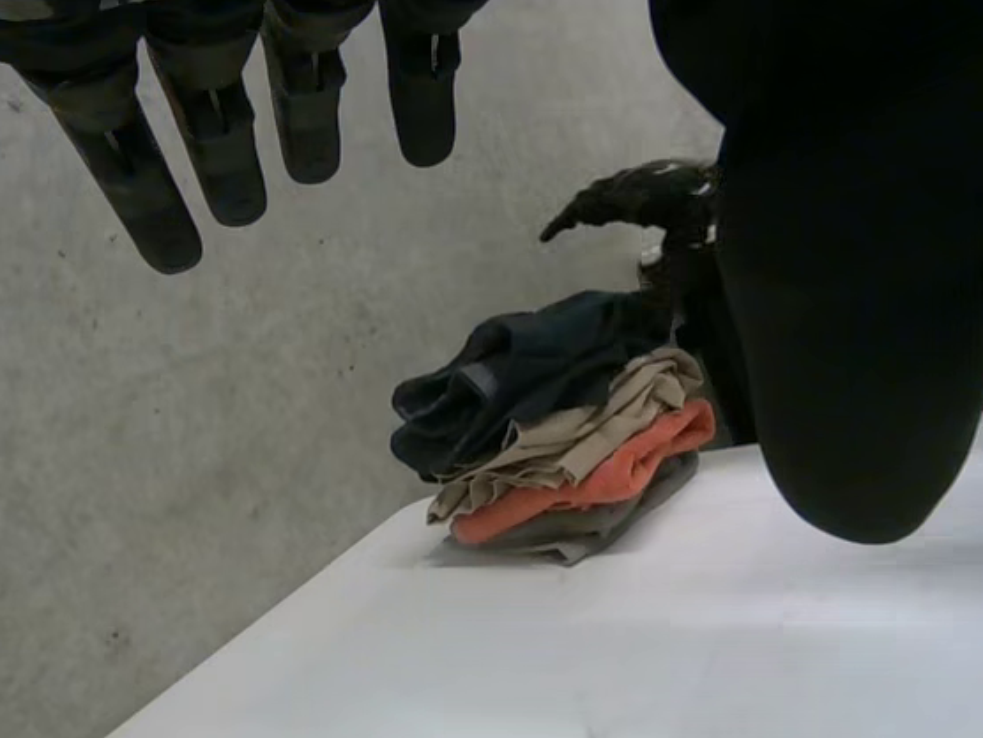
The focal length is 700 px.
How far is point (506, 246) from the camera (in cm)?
129.8
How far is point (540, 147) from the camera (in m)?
1.453
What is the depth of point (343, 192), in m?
1.015
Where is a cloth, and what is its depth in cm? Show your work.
Pixel: (681, 430)
Edges: (470, 544), (713, 424)
Span in pixels = sqrt((713 - 470)^2 + (544 - 424)^2) = 271 px
True span ≈ 24.7 cm
Distance from the camera = focal length * true span / span in pixels = 700 * 24.7 / 271 = 63.8 cm
